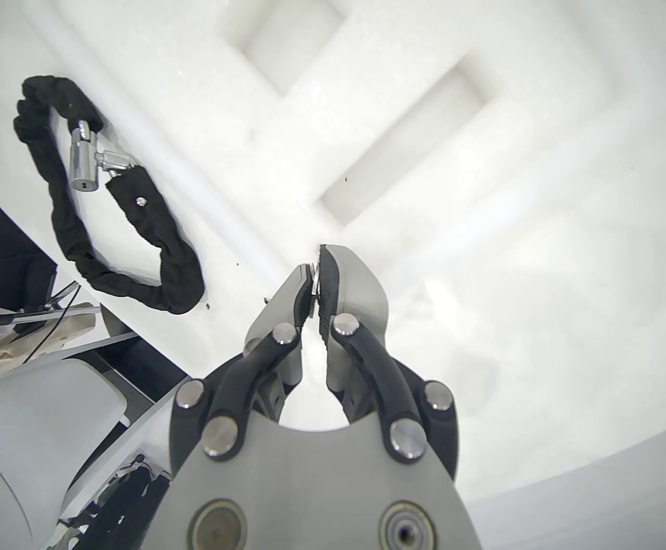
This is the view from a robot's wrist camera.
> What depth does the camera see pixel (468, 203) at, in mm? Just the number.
120
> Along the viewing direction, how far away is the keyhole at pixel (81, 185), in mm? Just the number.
179
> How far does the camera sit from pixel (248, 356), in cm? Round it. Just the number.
8
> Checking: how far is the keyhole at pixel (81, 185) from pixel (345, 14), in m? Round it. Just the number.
0.21
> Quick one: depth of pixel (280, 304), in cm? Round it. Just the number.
10
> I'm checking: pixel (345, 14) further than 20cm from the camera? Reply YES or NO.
NO
